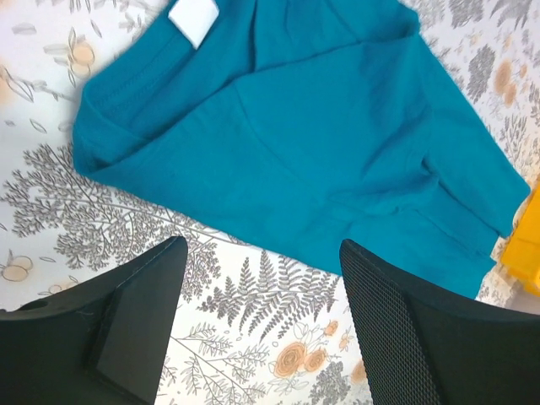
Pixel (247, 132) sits 0.219 m from the camera.
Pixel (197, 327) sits 0.254 m from the camera.
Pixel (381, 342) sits 0.096 m from the camera.
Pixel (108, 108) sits 0.174 m from the camera.
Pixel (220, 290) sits 0.257 m from the camera.
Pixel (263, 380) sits 0.318 m from the camera.
